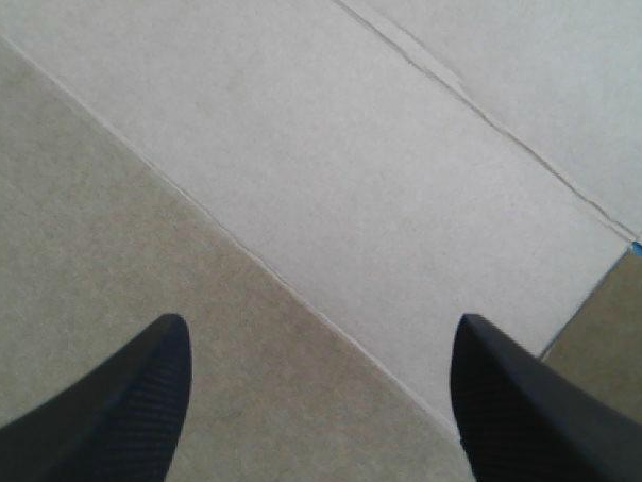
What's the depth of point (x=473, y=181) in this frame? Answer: 21.1 centimeters.
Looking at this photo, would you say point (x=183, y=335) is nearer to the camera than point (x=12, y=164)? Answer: Yes.
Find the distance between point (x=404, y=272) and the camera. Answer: 21.9 centimeters.
